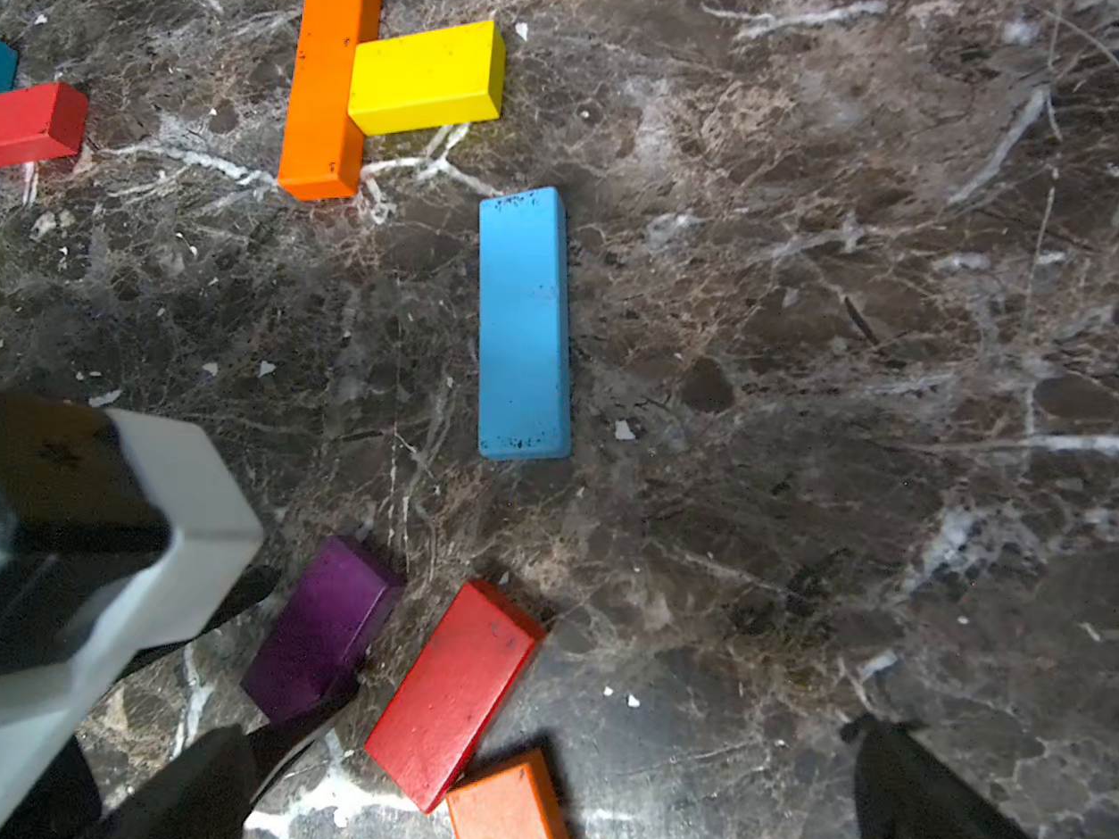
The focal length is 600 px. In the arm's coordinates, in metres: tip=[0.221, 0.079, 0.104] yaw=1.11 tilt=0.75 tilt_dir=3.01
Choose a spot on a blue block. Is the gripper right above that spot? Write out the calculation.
Blue block: pixel (522, 323)
Spot straight below the gripper: (633, 665)
Gap right in the image ≈ -0.032 m
Gap up in the image ≈ 0.103 m
Image right, in the arm's axes = (cos(yaw), sin(yaw)) = (cos(1.11), sin(1.11)) = (0.445, 0.896)
Image up, in the arm's axes = (-sin(yaw), cos(yaw)) = (-0.896, 0.445)
Move = gap right × image right + gap up × image up = -0.032 × (0.445, 0.896) + 0.103 × (-0.896, 0.445) = (-0.107, 0.017) m
New position = tip + move = (0.221, 0.079) + (-0.107, 0.017) = (0.114, 0.096) m
Length of the move = √((-0.107)² + 0.017²) = 0.108 m
Lined up (within 0.02 m)? 0.108 ≥ 0.02, so no
